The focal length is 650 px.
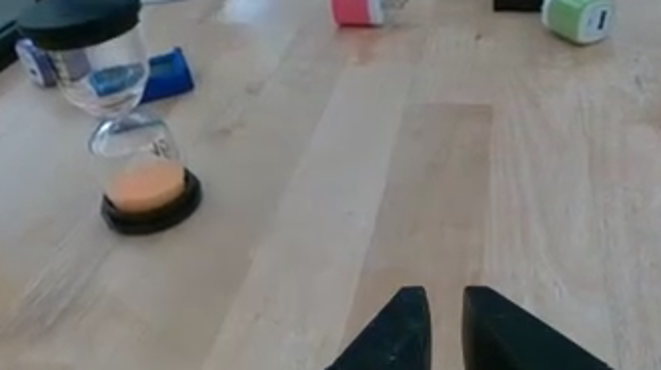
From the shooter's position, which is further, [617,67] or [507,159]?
[617,67]

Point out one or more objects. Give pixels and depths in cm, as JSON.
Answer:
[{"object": "green-and-white block", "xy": [575, 13], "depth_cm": 38.8}, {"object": "pink block", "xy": [359, 1], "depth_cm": 45.3}]

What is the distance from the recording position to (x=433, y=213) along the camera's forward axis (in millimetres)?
283

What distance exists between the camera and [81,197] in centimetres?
33.2

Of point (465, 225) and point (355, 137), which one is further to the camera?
point (355, 137)

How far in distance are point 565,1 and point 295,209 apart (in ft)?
0.74

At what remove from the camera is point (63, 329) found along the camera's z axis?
255 mm

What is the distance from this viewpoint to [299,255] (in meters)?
0.27

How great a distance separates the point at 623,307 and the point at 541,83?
0.578 ft

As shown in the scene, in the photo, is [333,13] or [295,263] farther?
[333,13]

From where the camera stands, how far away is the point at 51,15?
252 mm

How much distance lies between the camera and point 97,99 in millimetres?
265

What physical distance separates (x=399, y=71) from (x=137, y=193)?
0.601 feet

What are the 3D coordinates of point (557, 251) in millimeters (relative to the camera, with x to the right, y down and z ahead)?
(91, 26, 252)

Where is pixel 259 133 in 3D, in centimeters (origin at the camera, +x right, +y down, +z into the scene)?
(-3.8, -2.8, 36.0)

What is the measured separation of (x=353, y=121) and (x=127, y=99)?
129mm

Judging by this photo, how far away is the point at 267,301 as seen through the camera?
9.96 inches

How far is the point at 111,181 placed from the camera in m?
0.29
